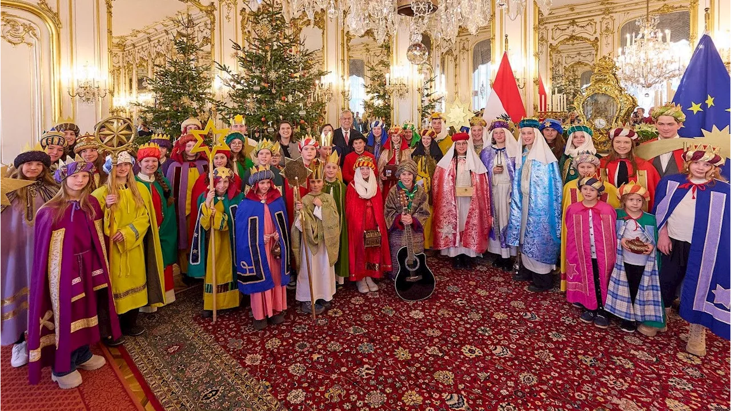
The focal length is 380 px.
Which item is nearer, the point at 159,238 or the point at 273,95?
the point at 159,238

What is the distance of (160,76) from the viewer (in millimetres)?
8148

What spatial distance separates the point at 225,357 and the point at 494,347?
2390 mm

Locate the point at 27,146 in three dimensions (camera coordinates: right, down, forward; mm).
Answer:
(-2837, -499, 3154)

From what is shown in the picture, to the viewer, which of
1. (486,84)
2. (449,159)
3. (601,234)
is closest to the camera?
(601,234)

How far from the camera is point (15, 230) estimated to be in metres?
3.00

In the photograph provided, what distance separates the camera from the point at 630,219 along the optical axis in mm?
3525

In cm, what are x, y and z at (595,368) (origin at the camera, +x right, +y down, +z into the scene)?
(187, 133, 306)

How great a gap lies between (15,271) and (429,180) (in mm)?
4759

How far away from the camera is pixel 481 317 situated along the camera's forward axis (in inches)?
157

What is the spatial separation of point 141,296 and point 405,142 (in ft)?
13.2

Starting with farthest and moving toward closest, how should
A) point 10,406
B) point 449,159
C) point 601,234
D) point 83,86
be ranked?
1. point 83,86
2. point 449,159
3. point 601,234
4. point 10,406

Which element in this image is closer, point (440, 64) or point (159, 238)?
point (159, 238)

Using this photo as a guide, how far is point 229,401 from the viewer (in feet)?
8.92

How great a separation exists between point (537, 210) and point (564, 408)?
2544 millimetres

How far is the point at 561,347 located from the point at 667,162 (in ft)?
7.85

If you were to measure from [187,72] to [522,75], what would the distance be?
7.85m

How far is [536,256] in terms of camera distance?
4594 millimetres

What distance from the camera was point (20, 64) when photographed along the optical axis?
8.38 metres

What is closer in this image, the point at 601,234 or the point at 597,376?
the point at 597,376

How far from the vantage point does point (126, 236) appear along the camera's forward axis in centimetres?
331

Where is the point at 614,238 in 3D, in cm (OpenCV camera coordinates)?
(239, 32, 361)

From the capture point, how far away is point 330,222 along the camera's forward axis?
4094mm
